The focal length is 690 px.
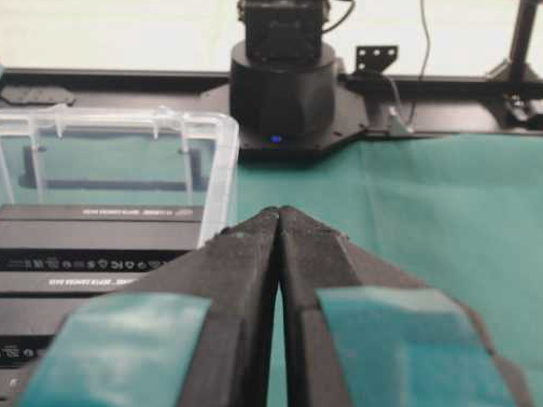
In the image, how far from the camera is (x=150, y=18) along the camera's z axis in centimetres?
309.7

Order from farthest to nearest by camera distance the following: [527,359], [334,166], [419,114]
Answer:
[419,114]
[334,166]
[527,359]

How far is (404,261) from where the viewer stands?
2.013ft

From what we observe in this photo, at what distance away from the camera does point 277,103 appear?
75.2cm

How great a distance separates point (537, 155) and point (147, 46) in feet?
7.49

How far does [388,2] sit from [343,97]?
8.618ft

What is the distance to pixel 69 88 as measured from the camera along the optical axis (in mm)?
911

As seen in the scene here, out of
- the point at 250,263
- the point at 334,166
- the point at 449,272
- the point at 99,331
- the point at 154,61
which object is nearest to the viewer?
the point at 99,331

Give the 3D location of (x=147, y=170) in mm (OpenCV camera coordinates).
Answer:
(-96, -25, 527)

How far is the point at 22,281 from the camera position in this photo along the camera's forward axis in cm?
41.9

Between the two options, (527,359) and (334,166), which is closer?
(527,359)

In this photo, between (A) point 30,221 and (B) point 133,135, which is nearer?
(A) point 30,221

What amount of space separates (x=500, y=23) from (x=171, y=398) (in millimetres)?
3343

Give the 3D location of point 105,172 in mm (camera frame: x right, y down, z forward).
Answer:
(-128, -24, 528)

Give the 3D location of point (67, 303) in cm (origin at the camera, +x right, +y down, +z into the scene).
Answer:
(-12.1, 5.9, 40.6)

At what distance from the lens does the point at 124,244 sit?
0.45 metres

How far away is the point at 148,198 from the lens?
1.776 feet

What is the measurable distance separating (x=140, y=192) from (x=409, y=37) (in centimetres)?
257.4

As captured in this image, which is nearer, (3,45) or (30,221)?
(30,221)

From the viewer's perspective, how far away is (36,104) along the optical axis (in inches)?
34.10

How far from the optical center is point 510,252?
625 millimetres

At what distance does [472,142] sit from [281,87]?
222mm
